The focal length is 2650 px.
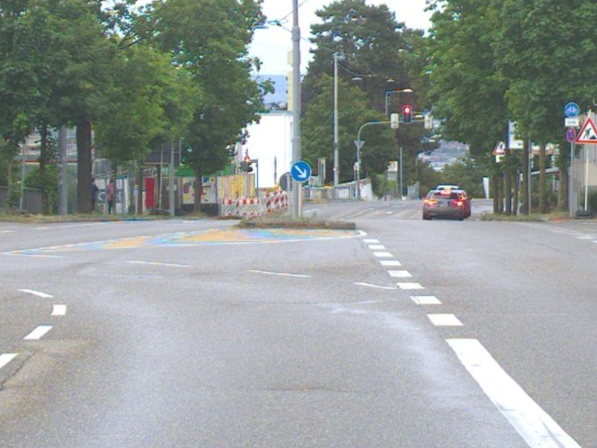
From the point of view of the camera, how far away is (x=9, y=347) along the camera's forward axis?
65.1 ft

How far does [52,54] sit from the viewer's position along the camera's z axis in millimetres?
77824

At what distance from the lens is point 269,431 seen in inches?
551

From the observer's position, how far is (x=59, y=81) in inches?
3086

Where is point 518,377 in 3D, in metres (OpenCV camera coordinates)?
(1.44, 1.00, 17.35)

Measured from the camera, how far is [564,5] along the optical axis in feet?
247

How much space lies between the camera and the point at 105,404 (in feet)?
50.8

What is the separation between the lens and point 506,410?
15336 millimetres

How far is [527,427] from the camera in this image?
1427cm

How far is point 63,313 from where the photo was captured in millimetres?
23507

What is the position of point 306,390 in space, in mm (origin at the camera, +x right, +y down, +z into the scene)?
(50, 1019, 16450)

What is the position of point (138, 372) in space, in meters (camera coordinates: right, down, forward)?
(-1.08, 0.99, 17.85)
